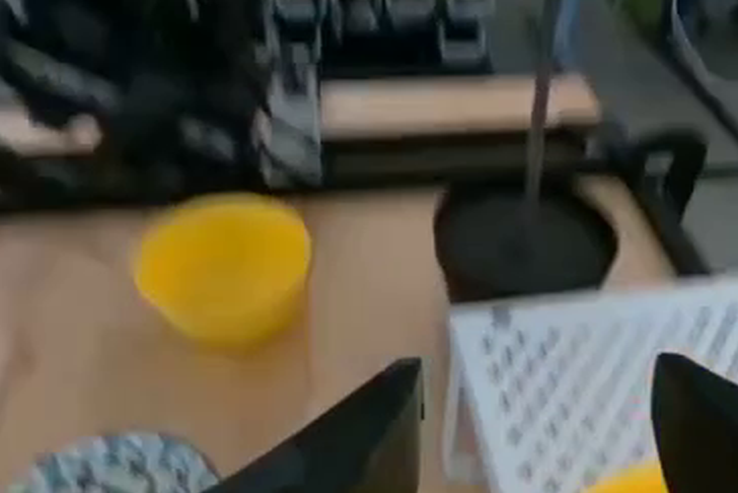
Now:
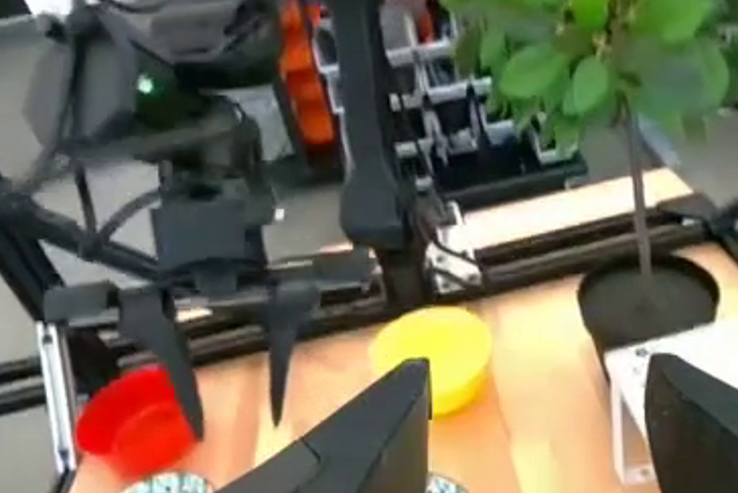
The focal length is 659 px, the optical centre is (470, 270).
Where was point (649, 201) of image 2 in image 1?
[551, 109]
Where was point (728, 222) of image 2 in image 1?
[638, 156]
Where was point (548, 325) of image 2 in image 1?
[393, 248]
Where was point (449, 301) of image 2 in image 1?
[272, 191]
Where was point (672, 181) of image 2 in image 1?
[580, 92]
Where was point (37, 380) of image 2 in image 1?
out of view
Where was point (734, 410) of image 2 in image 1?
on the gripper
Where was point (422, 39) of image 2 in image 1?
out of view
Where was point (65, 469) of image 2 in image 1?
out of view
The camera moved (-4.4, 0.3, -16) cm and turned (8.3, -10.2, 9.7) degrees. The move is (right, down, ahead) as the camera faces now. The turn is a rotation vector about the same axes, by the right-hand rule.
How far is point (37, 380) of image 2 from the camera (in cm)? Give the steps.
In image 1: out of view, so can't triangulate
Depth by eye ≈ 76.3 cm
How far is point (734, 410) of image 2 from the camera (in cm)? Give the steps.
In image 1: it moves with the camera, so can't triangulate
Depth by eye ≈ 8.3 cm
